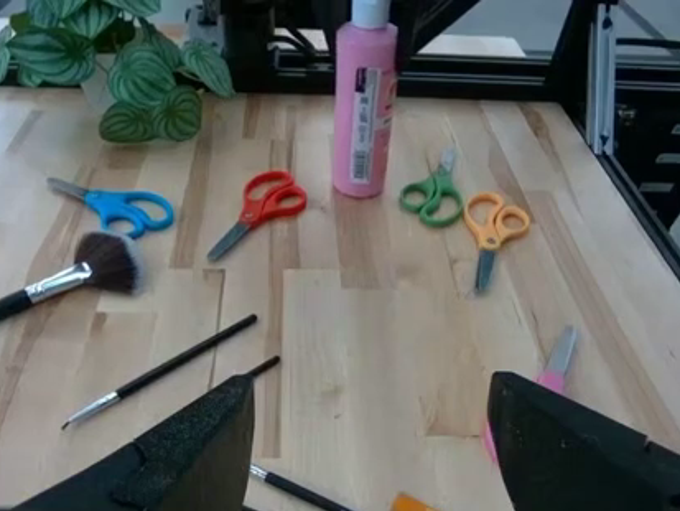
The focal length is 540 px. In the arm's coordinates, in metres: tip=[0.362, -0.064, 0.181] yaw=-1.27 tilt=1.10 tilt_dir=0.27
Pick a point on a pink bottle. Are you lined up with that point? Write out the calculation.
Pink bottle: at (366, 38)
Spot straight below the gripper: below the image
Gap right in the image ≈ 0.021 m
Gap up in the image ≈ 0.337 m
Image right, in the arm's axes = (cos(yaw), sin(yaw)) = (cos(-1.27), sin(-1.27)) = (0.296, -0.955)
Image up, in the arm's axes = (-sin(yaw), cos(yaw)) = (0.955, 0.296)
Move = gap right × image right + gap up × image up = 0.021 × (0.296, -0.955) + 0.337 × (0.955, 0.296) = (0.328, 0.080) m
New position = tip + move = (0.362, -0.064) + (0.328, 0.080) = (0.690, 0.016) m
Length of the move = √(0.328² + 0.080²) = 0.338 m
Lined up (within 0.02 m)? 0.338 ≥ 0.02, so no
